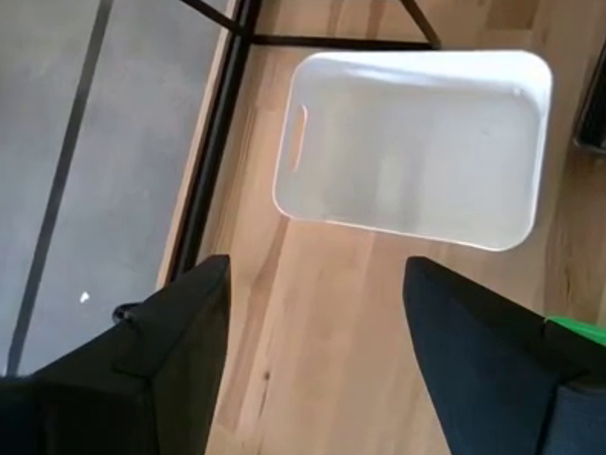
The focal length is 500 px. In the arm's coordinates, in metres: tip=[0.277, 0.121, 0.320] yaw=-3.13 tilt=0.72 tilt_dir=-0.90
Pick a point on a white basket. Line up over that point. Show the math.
White basket: at (417, 144)
Going straight down, the gripper lands at: (491, 289)
Gap right in the image ~ -0.052 m
Gap up in the image ~ 0.128 m
Image right, in the arm's axes = (cos(yaw), sin(yaw)) = (cos(-3.13), sin(-3.13)) = (-1.000, -0.012)
Image up, in the arm's axes = (-sin(yaw), cos(yaw)) = (0.012, -1.000)
Move = gap right * image right + gap up * image up = -0.052 * (-1.000, -0.012) + 0.128 * (0.012, -1.000) = (0.054, -0.127) m
New position = tip + move = (0.277, 0.121) + (0.054, -0.127) = (0.331, -0.006) m
Distance to move = sqrt(0.054**2 + (-0.127)**2) = 0.138 m
Lined up before the move (within 0.02 m)? 0.138 >= 0.02, so no
